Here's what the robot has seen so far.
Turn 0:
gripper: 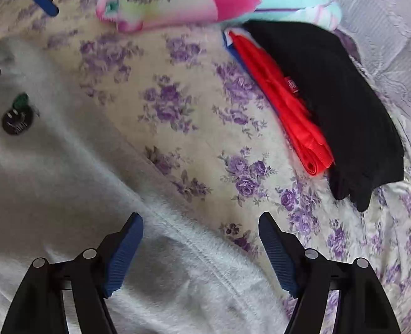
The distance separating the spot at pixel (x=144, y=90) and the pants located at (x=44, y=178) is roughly 12.6 centimetres.
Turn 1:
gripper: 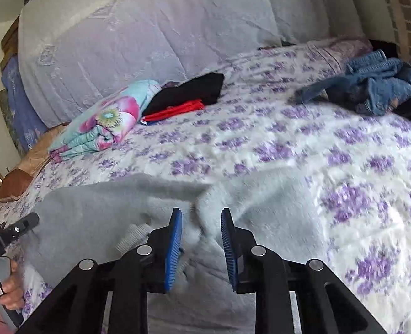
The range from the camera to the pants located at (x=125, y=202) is 29.0 centimetres.
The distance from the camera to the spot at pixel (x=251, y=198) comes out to 17.9 centimetres.
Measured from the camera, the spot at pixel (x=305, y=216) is 15.9 centimetres away.
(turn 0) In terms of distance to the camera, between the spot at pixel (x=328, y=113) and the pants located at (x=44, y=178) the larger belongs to the spot at pixel (x=328, y=113).
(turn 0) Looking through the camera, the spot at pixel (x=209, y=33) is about 21.7 centimetres away.
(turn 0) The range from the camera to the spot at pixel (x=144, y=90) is 17.4 centimetres.
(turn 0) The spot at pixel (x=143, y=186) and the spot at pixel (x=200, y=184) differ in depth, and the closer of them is the spot at pixel (x=143, y=186).
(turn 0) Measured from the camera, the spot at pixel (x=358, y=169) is 17.3 centimetres away.
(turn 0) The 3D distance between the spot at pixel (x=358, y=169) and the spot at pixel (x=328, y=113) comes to 7.4 centimetres.
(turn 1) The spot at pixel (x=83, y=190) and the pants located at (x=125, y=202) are 11.0 centimetres apart.
